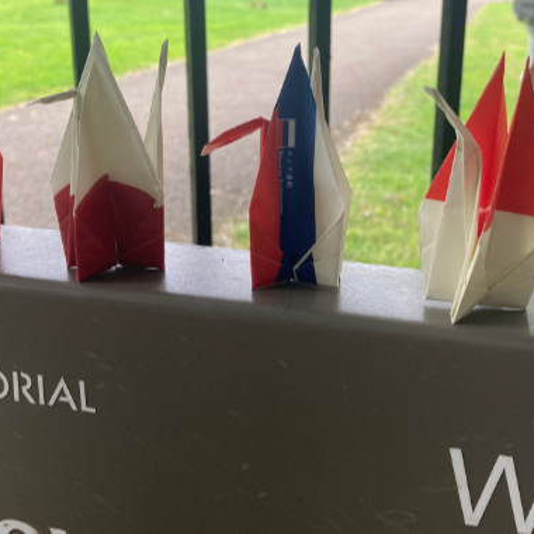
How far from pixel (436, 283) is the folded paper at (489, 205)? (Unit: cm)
About 4.1 centimetres.
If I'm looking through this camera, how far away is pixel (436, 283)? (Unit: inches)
19.1 inches from the camera.
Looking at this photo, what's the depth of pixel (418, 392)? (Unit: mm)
I'd estimate 462 millimetres.
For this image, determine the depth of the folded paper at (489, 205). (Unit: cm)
It's roughly 46.7 centimetres from the lens.
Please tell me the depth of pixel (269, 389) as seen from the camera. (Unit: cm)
The depth is 47.7 centimetres.
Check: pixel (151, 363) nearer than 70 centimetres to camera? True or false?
True.
